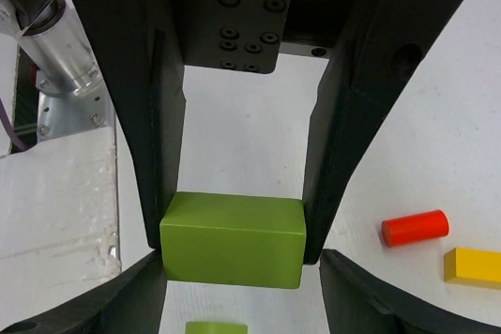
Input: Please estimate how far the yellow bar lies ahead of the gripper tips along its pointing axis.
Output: The approach-axis offset between the TCP and the yellow bar is 2.7in.
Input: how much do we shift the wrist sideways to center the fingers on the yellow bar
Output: The left/right gap between the gripper fingers and the yellow bar measures 7.5in to the right.
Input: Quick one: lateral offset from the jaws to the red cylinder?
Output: The off-center distance of the red cylinder from the gripper centerline is 5.6in to the right.
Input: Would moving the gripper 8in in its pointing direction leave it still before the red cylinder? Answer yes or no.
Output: no
